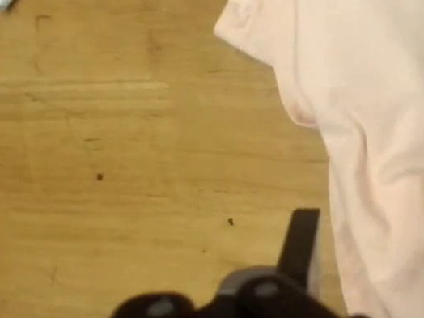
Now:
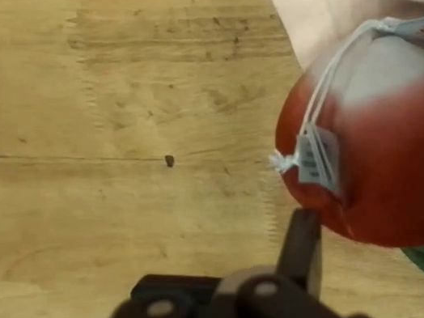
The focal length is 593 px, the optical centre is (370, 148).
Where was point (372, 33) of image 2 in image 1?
out of view
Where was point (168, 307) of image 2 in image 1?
on the gripper
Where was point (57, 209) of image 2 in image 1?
out of view
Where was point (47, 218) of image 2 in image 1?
out of view
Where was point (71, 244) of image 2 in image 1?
out of view
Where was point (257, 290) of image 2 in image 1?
on the gripper
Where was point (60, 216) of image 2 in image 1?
out of view
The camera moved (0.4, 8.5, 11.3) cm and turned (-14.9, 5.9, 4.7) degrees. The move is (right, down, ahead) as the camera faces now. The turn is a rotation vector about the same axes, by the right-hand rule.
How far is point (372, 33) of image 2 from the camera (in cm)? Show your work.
Match in image 1: out of view, so can't triangulate
Estimated depth ~ 20.5 cm
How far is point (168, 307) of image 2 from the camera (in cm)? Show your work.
Match in image 1: it moves with the camera, so can't triangulate
Estimated depth ~ 10.6 cm
